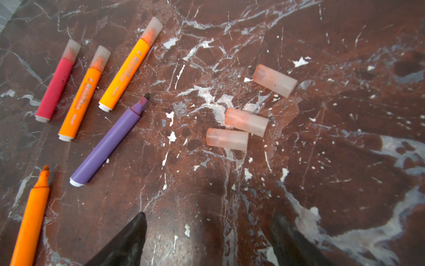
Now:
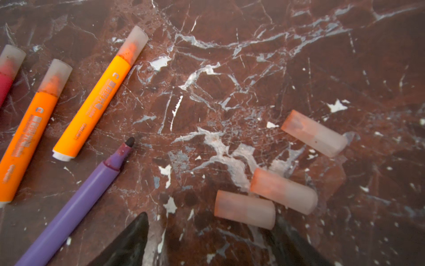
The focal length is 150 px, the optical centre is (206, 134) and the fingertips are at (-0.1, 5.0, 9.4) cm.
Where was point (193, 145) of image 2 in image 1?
[190, 97]
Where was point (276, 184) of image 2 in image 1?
[241, 116]
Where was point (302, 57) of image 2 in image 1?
[278, 27]
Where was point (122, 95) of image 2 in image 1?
[143, 68]
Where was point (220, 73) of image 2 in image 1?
[213, 45]
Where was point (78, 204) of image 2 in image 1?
[114, 134]
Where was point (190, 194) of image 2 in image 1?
[186, 129]
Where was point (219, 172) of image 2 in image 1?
[206, 114]
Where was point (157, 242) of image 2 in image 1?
[162, 159]
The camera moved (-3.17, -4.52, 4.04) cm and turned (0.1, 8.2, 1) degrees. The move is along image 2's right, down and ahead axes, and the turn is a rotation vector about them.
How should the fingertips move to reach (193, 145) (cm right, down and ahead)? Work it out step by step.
In image 1: (190, 97)
Lens distortion: small, but non-square pixels can throw off triangulation
Depth: about 12.1 cm
Right of the camera = (x - centre x) * depth / focal length = (193 - 206) * 12.1 / 150 = -1.0 cm
Down from the camera = (y - centre y) * depth / focal length = (145 - 134) * 12.1 / 150 = 0.9 cm
From the fingertips = (right, down, depth) - fingertips = (-1.0, 0.9, 12.1) - (-0.1, 5.0, 9.4) = (-0.9, -4.1, 2.7) cm
Would the fingertips close on that exact spot? no
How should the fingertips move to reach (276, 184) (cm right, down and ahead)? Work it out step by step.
In image 1: (241, 116)
Lens distortion: small, but non-square pixels can throw off triangulation
Depth: about 9.7 cm
Right of the camera: about 4.5 cm
Down from the camera: about 3.0 cm
From the fingertips = (right, down, depth) - fingertips = (4.5, 3.0, 9.7) - (-0.1, 5.0, 9.4) = (4.6, -2.0, 0.3) cm
Would the fingertips close on that exact spot? maybe
